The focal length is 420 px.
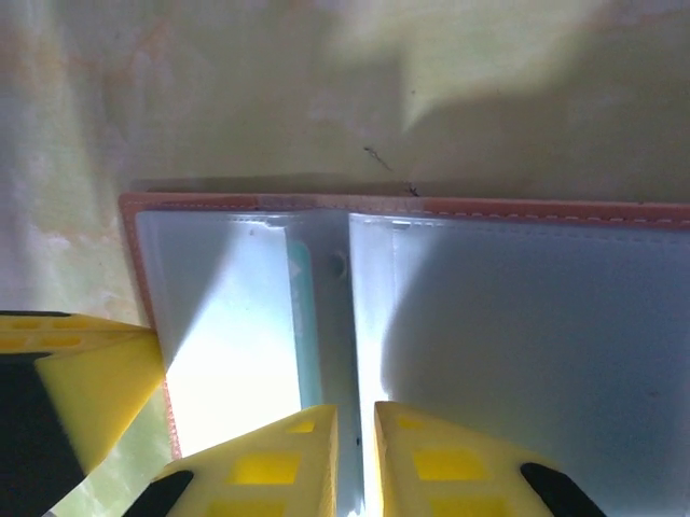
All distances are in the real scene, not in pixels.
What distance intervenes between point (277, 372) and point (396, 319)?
3.6cm

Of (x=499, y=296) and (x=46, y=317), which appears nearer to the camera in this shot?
(x=499, y=296)

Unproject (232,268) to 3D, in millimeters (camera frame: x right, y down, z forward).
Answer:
(-28, 2, 103)

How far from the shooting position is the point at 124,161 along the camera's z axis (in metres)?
0.133

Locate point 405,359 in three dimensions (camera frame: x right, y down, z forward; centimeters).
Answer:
(1.2, 2.1, 8.9)

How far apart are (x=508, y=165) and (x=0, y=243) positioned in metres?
0.235

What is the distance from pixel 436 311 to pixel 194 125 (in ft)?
0.265

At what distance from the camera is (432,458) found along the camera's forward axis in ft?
0.231

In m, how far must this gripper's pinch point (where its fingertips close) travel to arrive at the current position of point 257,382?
0.031

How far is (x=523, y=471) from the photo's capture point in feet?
0.201

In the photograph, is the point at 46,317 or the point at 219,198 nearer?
the point at 219,198

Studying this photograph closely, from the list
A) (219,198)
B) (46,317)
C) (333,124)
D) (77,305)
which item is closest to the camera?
(333,124)

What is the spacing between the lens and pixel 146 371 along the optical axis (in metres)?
0.131

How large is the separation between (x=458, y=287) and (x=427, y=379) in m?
0.022

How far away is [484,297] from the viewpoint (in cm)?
7.8

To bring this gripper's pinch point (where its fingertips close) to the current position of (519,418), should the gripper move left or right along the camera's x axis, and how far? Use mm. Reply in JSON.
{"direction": "right", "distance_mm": 31}

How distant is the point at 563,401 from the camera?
0.076 meters

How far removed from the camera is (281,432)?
0.076 meters

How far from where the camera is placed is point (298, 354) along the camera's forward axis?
99mm

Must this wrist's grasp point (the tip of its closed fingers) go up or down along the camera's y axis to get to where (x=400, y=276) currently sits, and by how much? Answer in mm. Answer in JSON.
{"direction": "up", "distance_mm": 33}

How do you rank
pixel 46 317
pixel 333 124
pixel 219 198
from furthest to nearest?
1. pixel 46 317
2. pixel 219 198
3. pixel 333 124

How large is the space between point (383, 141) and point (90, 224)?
0.407 ft

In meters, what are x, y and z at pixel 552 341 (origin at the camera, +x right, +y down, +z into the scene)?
(0.036, 0.015, 0.074)

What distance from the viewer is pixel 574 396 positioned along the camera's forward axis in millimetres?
74

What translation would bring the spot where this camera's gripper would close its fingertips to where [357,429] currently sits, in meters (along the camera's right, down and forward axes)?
(0.000, 0.004, 0.006)

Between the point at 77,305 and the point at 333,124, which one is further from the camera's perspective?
the point at 77,305

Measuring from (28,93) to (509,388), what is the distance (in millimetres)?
187
